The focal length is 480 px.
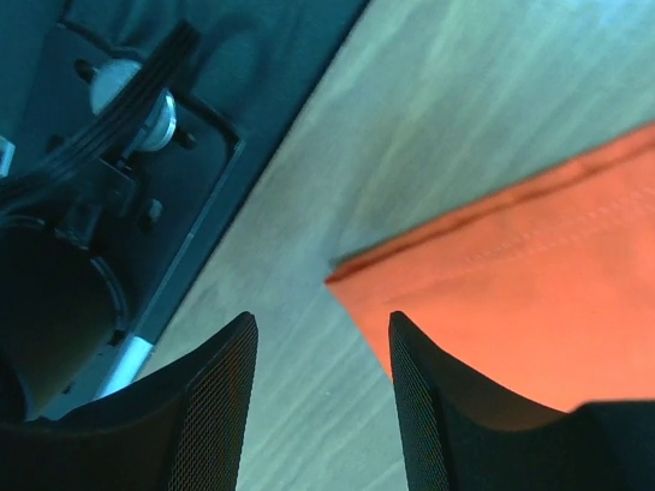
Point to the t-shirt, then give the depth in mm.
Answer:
(576, 281), 165 mm

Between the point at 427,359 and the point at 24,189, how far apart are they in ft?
0.561

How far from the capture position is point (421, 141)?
0.156 metres

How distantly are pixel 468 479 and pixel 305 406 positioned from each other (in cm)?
16.9

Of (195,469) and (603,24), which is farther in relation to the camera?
(603,24)

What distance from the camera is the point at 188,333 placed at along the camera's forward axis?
0.696 feet

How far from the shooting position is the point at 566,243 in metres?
0.160

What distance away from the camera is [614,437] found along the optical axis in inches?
1.26

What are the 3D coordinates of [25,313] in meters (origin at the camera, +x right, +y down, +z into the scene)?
(-0.096, 0.022, 0.151)

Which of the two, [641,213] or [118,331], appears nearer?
[641,213]

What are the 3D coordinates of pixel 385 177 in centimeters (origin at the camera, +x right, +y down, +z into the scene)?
(2.0, -2.3, 16.3)

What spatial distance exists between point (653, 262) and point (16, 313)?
0.208 metres

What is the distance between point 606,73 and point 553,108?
16mm

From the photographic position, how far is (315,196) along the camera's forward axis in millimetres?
172

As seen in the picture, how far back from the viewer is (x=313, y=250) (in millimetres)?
181

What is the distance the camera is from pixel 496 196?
0.519 ft

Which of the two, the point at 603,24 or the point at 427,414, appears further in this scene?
the point at 603,24

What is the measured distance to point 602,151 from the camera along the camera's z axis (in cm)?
14.5
